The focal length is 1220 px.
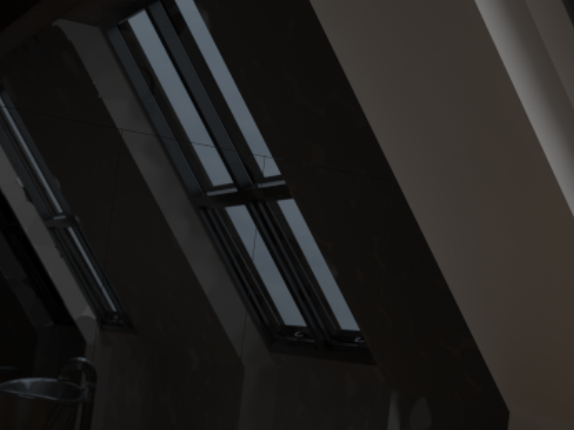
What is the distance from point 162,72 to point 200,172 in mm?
456

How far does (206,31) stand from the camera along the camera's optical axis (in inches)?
208

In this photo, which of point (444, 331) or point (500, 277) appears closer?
point (500, 277)

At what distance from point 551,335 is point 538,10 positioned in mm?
1449

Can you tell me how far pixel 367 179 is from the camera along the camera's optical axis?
18.4ft

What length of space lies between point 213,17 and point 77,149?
0.85m

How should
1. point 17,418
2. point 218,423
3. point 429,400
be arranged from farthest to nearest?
point 429,400 → point 218,423 → point 17,418

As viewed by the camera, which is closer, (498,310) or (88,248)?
(88,248)

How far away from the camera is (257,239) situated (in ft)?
17.5

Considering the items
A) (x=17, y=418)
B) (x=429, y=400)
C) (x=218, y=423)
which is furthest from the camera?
(x=429, y=400)

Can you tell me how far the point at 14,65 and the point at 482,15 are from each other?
1.85m

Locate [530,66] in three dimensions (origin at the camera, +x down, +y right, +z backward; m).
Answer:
(-0.56, 0.92, -4.67)

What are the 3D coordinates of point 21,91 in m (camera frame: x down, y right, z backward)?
(-0.50, -1.07, -4.90)

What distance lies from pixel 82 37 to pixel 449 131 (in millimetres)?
1568

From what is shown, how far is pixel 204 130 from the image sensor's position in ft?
17.2

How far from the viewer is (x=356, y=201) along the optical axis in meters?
5.57

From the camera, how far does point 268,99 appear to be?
5394mm

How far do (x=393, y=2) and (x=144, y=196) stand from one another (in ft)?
4.27

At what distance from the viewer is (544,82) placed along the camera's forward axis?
15.4ft

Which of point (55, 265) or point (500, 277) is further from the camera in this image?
point (500, 277)

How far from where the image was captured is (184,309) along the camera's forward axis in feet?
17.0

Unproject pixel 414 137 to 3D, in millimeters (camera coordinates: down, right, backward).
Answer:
(-340, 557, -5367)

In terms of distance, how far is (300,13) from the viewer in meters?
5.49
